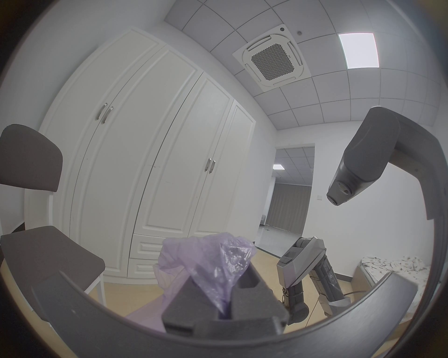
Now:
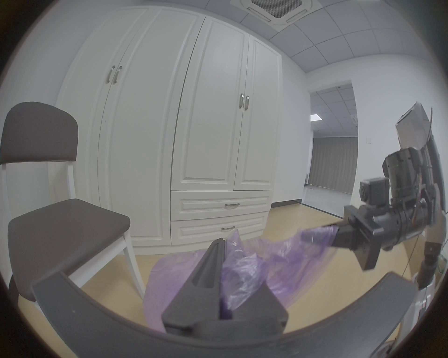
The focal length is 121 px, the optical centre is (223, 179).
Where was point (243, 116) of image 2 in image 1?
[206, 177]
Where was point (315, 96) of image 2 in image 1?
[281, 150]
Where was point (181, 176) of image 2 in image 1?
[144, 223]
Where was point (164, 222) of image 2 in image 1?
[123, 258]
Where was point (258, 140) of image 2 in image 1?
[215, 198]
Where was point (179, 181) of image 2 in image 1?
[141, 227]
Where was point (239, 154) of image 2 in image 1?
[196, 209]
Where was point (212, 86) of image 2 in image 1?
[186, 149]
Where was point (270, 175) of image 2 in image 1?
[221, 227]
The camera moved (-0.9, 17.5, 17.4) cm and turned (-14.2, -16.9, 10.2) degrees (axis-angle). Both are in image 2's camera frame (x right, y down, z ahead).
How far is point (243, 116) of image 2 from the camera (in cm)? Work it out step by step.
In image 1: (206, 177)
Lens distortion: too large to triangulate
Depth ≈ 73.8 cm
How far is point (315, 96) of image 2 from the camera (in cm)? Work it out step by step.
In image 1: (281, 150)
Lens distortion: too large to triangulate
Depth ≈ 251.5 cm
